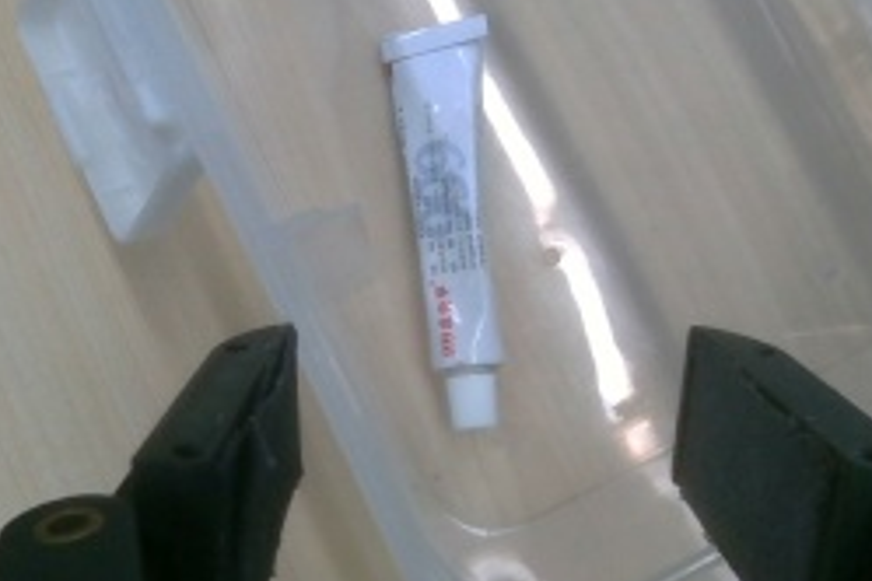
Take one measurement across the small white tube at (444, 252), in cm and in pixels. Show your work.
True size ≈ 12.6 cm
Edge pixels: (433, 24), (454, 426)
Size in pixels = sqrt((454 - 433)^2 + (426 - 24)^2) = 403 px
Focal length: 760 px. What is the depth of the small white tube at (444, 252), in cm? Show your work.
Distance from the camera = focal length * true size / size in pixels = 760 * 12.6 / 403 = 23.8 cm
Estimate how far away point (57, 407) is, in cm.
24.3
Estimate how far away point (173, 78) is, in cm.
15.0
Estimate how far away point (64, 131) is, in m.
0.196
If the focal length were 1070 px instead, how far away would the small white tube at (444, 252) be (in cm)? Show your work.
Distance from the camera = focal length * true size / size in pixels = 1070 * 12.6 / 403 = 33.5 cm
